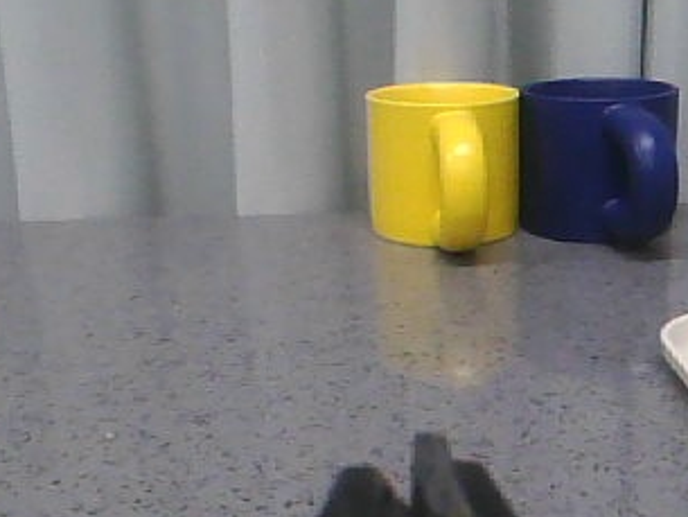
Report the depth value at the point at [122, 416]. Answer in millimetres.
Somewhere near 413 millimetres.

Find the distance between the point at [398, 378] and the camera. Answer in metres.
0.435 metres from the camera.

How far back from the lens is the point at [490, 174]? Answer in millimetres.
603 millimetres.

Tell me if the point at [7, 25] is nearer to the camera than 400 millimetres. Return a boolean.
False

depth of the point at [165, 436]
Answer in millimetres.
About 394 millimetres.

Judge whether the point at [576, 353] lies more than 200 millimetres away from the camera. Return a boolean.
True

